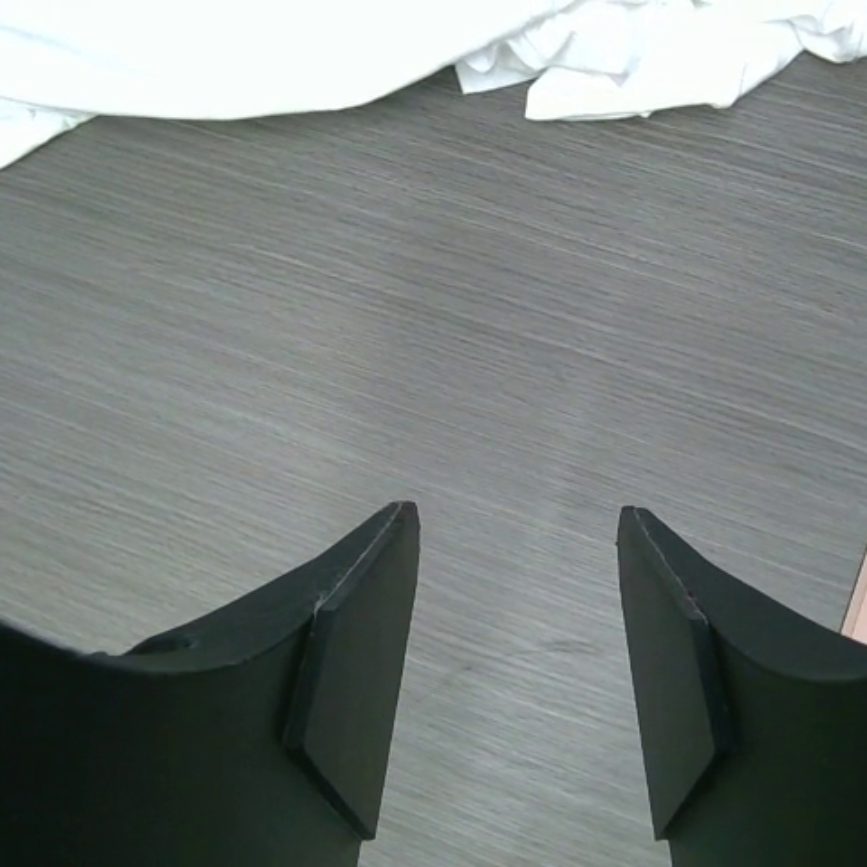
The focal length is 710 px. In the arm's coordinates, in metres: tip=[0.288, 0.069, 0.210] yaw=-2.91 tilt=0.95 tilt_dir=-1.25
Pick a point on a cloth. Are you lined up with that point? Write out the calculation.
Cloth: at (38, 67)
Spot straight below the gripper: (567, 497)
Error right in the image ≈ -0.266 m
Error up in the image ≈ 0.212 m
Image right, in the arm's axes = (cos(yaw), sin(yaw)) = (cos(-2.91), sin(-2.91)) = (-0.973, -0.230)
Image up, in the arm's axes = (-sin(yaw), cos(yaw)) = (0.230, -0.973)
Move = error right * image right + error up * image up = -0.266 * (-0.973, -0.230) + 0.212 * (0.230, -0.973) = (0.308, -0.145) m
New position = tip + move = (0.288, 0.069) + (0.308, -0.145) = (0.596, -0.076) m
Distance to move = sqrt(0.308^2 + (-0.145)^2) = 0.340 m
Lined up (within 0.02 m)? 0.340 >= 0.02, so no
